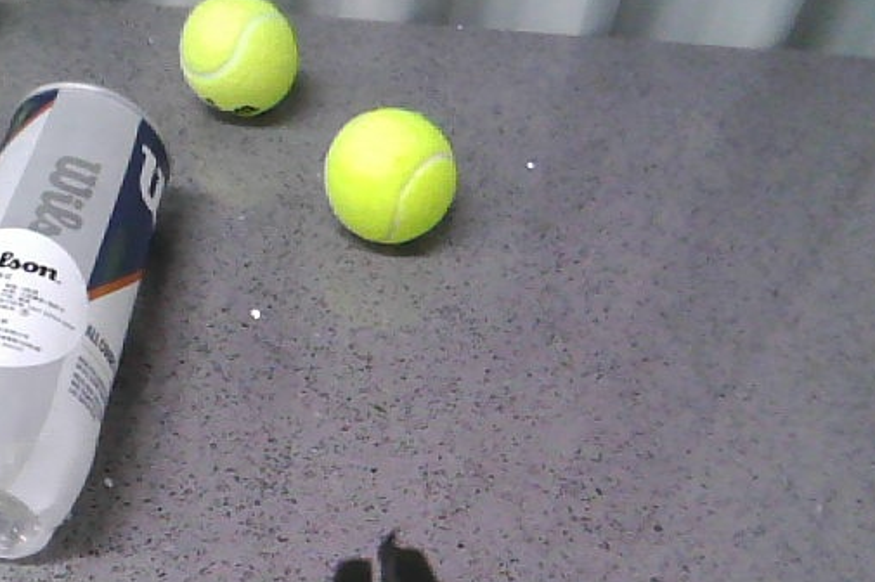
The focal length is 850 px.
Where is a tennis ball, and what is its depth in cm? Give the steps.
Position in the image: (239, 54)
Edges: (181, 54), (297, 54)
Apparent span = 297 - 181 = 116 px
Actual span ≈ 6.6 cm
Distance from the camera = focal length * actual span / apparent span = 850 * 6.6 / 116 = 48.4 cm
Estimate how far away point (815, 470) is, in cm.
37.8
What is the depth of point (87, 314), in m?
0.324
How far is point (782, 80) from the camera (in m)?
0.607
